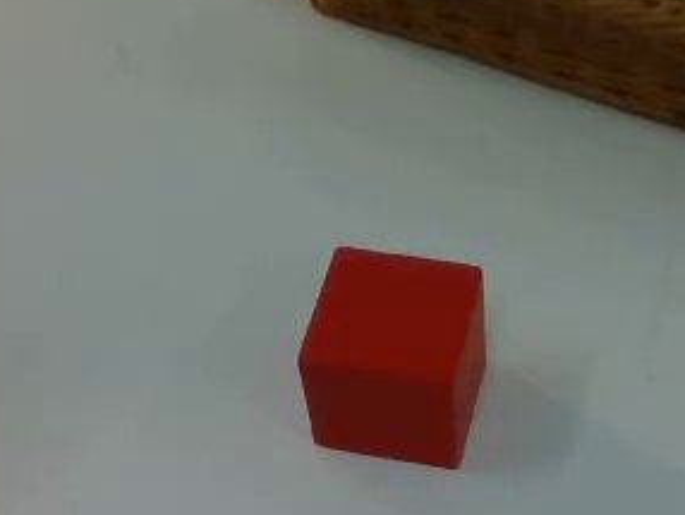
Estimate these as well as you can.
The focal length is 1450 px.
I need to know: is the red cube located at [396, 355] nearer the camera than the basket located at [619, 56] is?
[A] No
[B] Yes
B
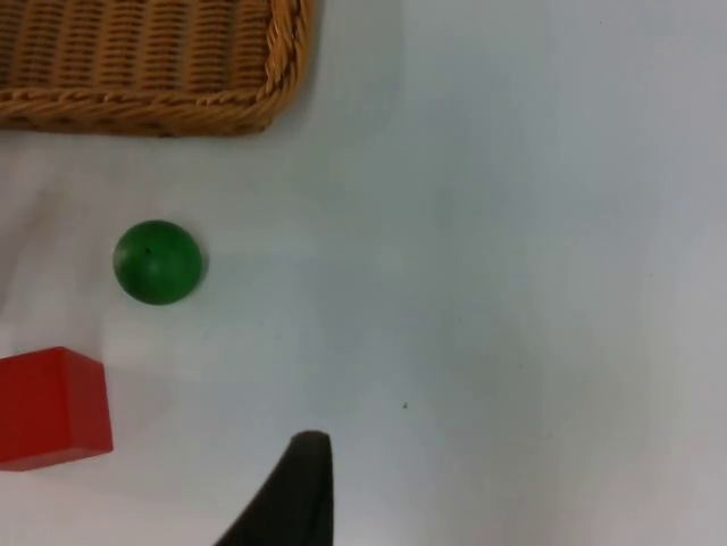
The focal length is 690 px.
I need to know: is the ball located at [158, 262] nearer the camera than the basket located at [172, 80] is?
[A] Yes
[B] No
A
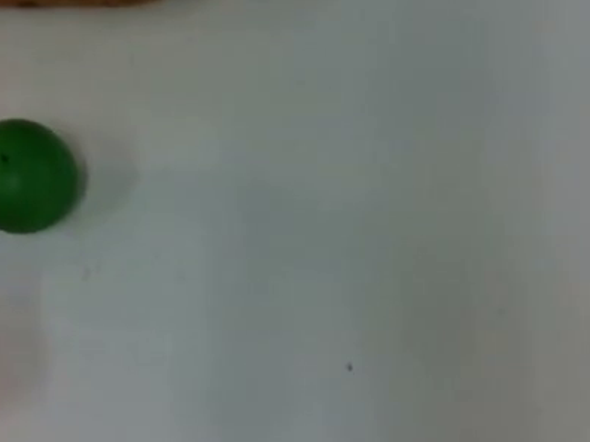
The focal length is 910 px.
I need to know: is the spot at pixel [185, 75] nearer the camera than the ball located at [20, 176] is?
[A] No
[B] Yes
A
